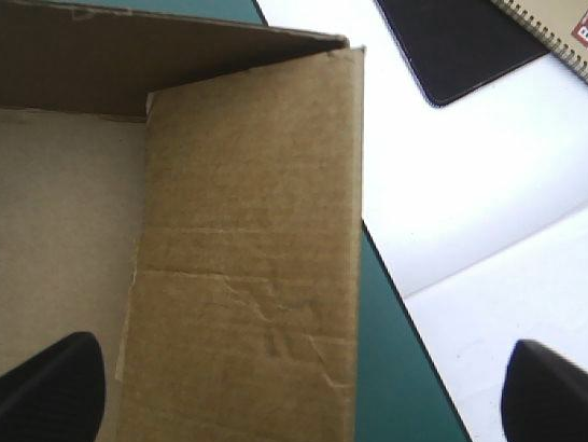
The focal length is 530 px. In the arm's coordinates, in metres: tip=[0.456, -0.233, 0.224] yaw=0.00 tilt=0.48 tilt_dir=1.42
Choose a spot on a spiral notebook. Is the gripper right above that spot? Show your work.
Spiral notebook: pixel (570, 37)
Going straight down, the gripper lands at: (269, 317)
Gap right in the image: about 0.238 m
Gap up in the image: about 0.232 m
Image right, in the arm's axes = (cos(yaw), sin(yaw)) = (cos(0.00), sin(0.00)) = (1.000, 0.000)
Image up, in the arm's axes = (-sin(yaw), cos(yaw)) = (0.000, 1.000)
Move = gap right * image right + gap up * image up = 0.238 * (1.000, 0.000) + 0.232 * (0.000, 1.000) = (0.238, 0.232) m
New position = tip + move = (0.456, -0.233) + (0.238, 0.232) = (0.694, -0.001) m
Distance to move = sqrt(0.238^2 + 0.232^2) = 0.332 m
Lined up (within 0.02 m)? 0.332 >= 0.02, so no
